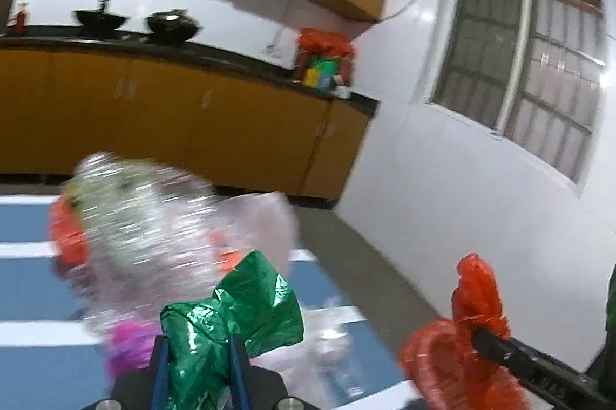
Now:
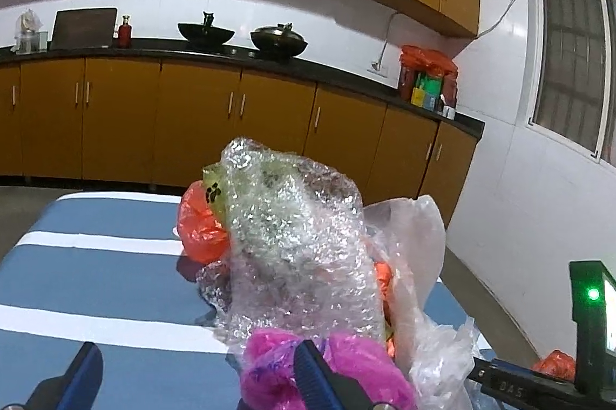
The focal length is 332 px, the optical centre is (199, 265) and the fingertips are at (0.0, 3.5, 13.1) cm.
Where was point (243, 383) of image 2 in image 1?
[107, 369]
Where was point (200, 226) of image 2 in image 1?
[66, 231]
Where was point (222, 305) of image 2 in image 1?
[90, 301]
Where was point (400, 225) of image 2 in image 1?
[250, 218]
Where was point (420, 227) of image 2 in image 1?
[265, 221]
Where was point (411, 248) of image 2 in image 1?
[258, 239]
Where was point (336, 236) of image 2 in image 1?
[184, 236]
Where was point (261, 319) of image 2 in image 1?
[122, 312]
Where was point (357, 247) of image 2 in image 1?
[204, 244]
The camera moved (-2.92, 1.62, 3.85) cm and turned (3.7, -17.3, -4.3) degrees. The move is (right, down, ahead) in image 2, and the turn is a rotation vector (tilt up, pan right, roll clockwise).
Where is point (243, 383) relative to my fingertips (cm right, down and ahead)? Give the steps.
Match in image 1: (107, 369)
Lens distortion: too large to triangulate
Estimated depth: about 19.1 cm
Right of the camera: about 2.7 cm
Down from the camera: about 7.2 cm
Offset = (right, down, depth) - fingertips = (2.7, 7.2, 19.1) - (0.0, 3.5, 13.1) = (2.7, 3.7, 6.0) cm
Would the fingertips close on that exact spot? no
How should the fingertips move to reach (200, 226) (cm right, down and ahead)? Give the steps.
Match in image 1: (66, 231)
Lens distortion: too large to triangulate
Estimated depth: about 31.0 cm
Right of the camera = (x - centre x) * depth / focal length = (200 - 199) * 31.0 / 332 = 0.1 cm
Down from the camera = (y - centre y) * depth / focal length = (226 - 265) * 31.0 / 332 = -3.6 cm
Offset = (right, down, depth) - fingertips = (0.1, -3.6, 31.0) - (0.0, 3.5, 13.1) = (0.1, -7.1, 17.9) cm
Would the fingertips close on that exact spot? no
